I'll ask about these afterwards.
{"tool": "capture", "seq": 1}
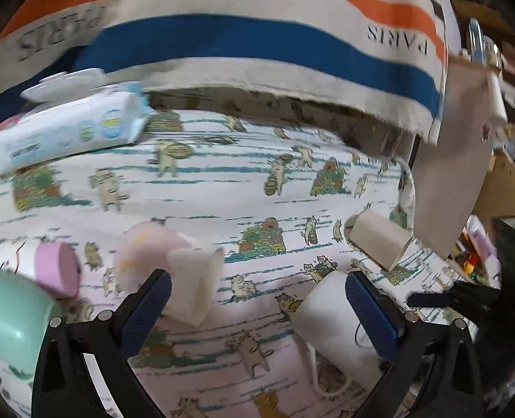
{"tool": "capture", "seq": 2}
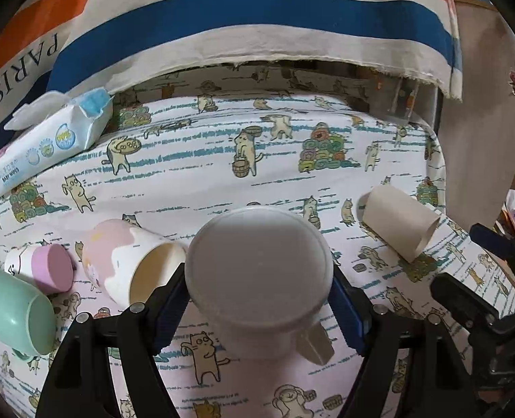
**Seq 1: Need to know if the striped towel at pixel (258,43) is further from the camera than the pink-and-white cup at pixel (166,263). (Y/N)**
Y

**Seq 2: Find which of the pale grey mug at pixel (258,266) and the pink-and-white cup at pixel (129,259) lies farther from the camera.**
The pink-and-white cup

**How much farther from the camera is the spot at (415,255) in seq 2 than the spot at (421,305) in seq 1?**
60 mm

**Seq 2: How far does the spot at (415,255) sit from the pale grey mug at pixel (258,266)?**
Approx. 244 mm

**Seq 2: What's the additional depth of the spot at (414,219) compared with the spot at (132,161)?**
Approx. 31 mm

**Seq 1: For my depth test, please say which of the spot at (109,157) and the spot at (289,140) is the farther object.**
The spot at (289,140)

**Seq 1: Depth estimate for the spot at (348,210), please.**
Approx. 374 mm

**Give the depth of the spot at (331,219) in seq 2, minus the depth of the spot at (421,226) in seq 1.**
-108 mm

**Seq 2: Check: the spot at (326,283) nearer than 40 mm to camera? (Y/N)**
N

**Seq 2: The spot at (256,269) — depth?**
Approx. 97 mm

